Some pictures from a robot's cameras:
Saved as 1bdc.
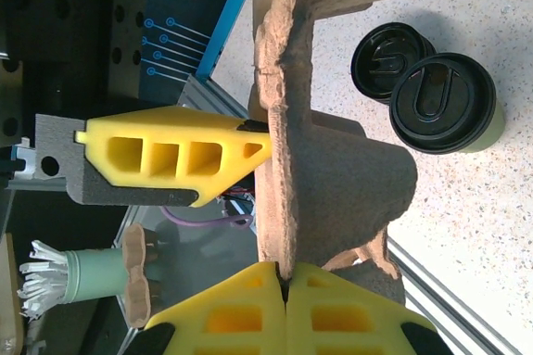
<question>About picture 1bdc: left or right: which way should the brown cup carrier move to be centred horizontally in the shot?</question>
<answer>right</answer>
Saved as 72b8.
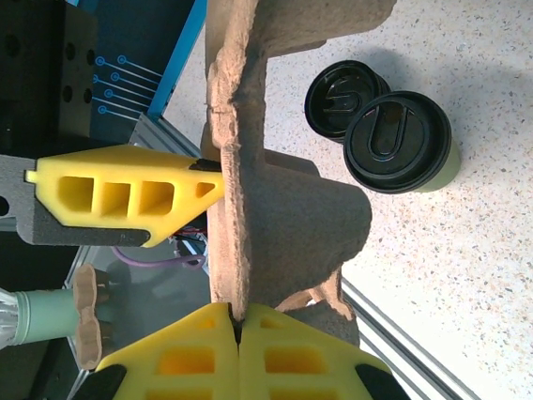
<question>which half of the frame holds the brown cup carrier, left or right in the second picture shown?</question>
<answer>left</answer>
